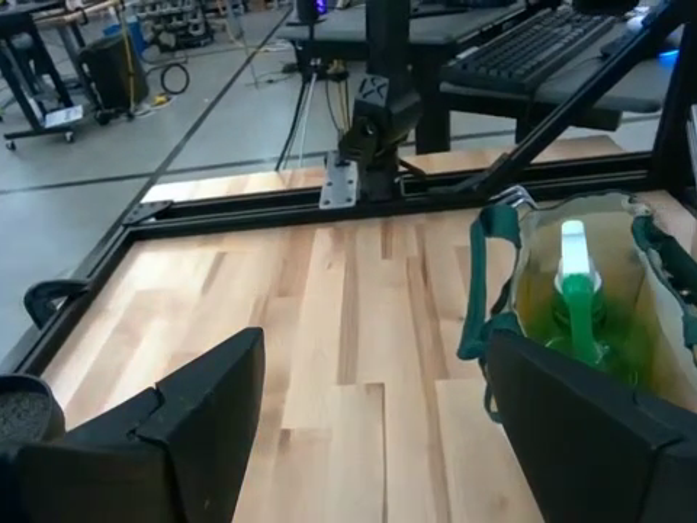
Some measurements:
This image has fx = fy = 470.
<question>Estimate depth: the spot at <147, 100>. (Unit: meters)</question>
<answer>~4.095 meters</answer>
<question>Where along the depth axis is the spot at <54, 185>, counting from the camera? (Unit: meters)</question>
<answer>~3.042 meters</answer>
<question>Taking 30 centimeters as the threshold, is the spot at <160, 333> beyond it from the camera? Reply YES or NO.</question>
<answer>YES</answer>
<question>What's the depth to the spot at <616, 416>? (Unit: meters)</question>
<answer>~0.067 meters</answer>
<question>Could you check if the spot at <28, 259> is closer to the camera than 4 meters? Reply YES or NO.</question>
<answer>YES</answer>
